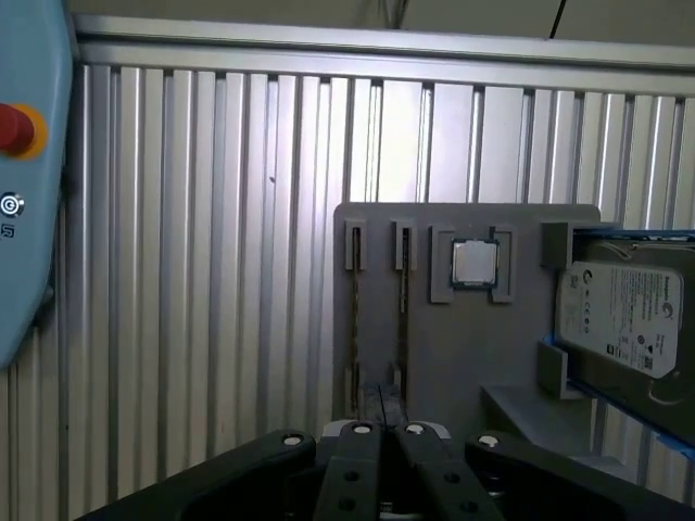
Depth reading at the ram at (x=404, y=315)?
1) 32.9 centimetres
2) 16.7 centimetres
1
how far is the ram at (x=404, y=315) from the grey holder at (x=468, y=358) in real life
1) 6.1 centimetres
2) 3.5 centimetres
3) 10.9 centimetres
1
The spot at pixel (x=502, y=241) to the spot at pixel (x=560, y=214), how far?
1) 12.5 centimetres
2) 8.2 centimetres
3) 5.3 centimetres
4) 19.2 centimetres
3
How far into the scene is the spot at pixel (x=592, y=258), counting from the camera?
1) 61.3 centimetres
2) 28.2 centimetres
2
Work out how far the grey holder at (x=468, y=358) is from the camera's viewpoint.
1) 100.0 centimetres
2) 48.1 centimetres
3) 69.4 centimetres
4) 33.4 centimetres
4
